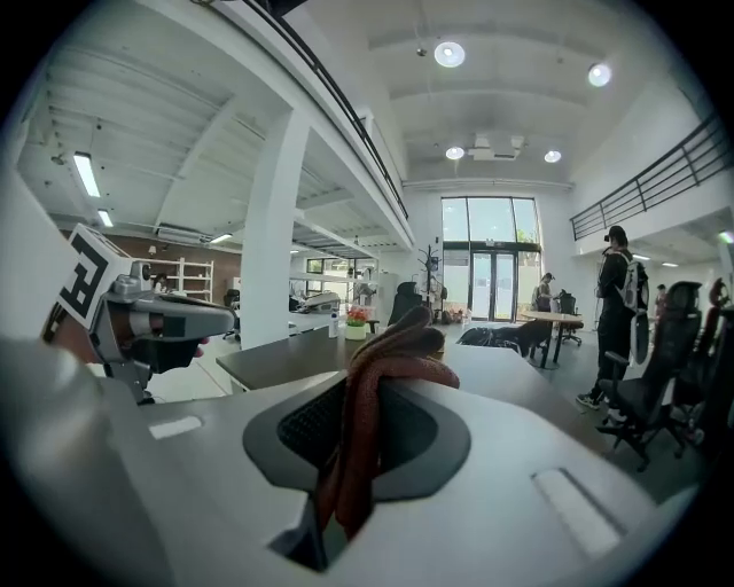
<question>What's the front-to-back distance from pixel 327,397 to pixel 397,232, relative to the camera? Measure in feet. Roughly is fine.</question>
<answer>13 feet</answer>
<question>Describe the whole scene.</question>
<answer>A gripper in the foreground pinches a folded reddish-brown, cloth-like item, and a grey device with a black-and-white marker is at the left. Beyond it is a tall white room with tables, black office chairs, a small potted plant and tall glass doors at the back. A person in dark clothes with a light backpack stands on the right, and other people are farther back.</answer>
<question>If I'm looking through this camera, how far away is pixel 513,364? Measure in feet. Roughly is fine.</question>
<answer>2 feet</answer>
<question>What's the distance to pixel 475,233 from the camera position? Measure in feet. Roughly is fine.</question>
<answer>17 feet</answer>
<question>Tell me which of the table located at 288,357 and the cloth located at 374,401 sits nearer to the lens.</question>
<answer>the cloth</answer>
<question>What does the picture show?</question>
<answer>A fisheye view from a gripper holding a folded reddish-brown item in a bright, white indoor workspace with tables, chairs and a few people.</answer>
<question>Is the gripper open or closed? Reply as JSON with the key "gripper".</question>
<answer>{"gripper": "closed"}</answer>
